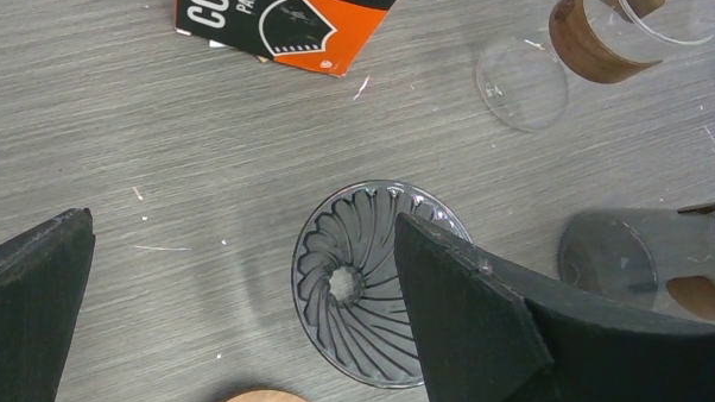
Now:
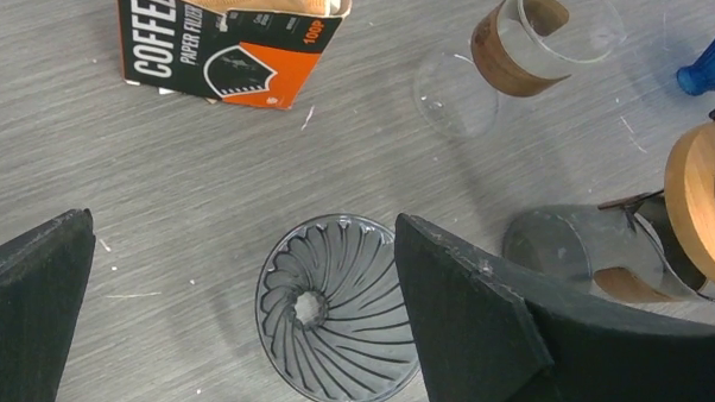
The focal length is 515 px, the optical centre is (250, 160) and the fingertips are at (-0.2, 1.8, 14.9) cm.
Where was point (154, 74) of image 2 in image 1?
[207, 23]
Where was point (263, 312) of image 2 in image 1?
[299, 273]
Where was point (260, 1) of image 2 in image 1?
out of view
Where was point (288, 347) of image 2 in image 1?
[321, 320]
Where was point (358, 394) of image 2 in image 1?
[394, 375]
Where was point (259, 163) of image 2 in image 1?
[306, 129]
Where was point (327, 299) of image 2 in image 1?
[364, 276]
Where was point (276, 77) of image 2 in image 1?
[334, 36]
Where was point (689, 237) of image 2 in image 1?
out of view
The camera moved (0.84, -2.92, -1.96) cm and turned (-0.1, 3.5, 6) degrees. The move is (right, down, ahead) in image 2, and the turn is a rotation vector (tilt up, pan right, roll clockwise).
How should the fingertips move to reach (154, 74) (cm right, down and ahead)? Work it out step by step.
Match in image 1: (207, 23)
Lens distortion: small
Corrected for the turn = (207, 23) rotated by (0.1, -3.5, -6) degrees = (161, 28)
Shift in y = 28 − 74 = -46 px
Pixels from centre = 28 − 160 = -132 px
Depth = (focal length × move down − pixels from centre × move ahead) / shift = (515 × (-2.92) − (-132) × (-1.96)) / (-46) = (-1503.8 − 258.72) / (-46) = -1762.52 / (-46) = 38.3 cm
Right of the camera = (x − centre x) × depth / focal length = (154 − 250) × 38.3 / 515 = -7.1 cm
Down from the camera = (y − centre y) × depth / focal length = (74 − 160) × 38.3 / 515 = -6.4 cm
From the fingertips = (right, down, depth) − fingertips = (-7.1, -6.4, 38.3) − (-0.2, 1.8, 14.9) = (-6.9, -8.2, 23.4) cm
Between the fingers? no
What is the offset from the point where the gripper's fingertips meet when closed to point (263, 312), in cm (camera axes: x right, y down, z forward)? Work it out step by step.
Match in image 1: (299, 273)
Lens distortion: small
Corrected for the turn = (299, 273) rotated by (0.1, -3.5, -6) degrees = (279, 267)
Shift in y = 267 − 312 = -45 px
Pixels from centre = 267 − 160 = 107 px
Depth = (focal length × move down − pixels from centre × move ahead) / shift = (515 × (-2.92) − 107 × (-1.96)) / (-45) = (-1503.8 − (-209.72)) / (-45) = -1294.08 / (-45) = 28.8 cm
Right of the camera = (x − centre x) × depth / focal length = (263 − 250) × 28.8 / 515 = 0.7 cm
Down from the camera = (y − centre y) × depth / focal length = (312 − 160) × 28.8 / 515 = 8.5 cm
From the fingertips = (right, down, depth) − fingertips = (0.7, 8.5, 28.8) − (-0.2, 1.8, 14.9) = (0.9, 6.7, 13.9) cm
Between the fingers? no
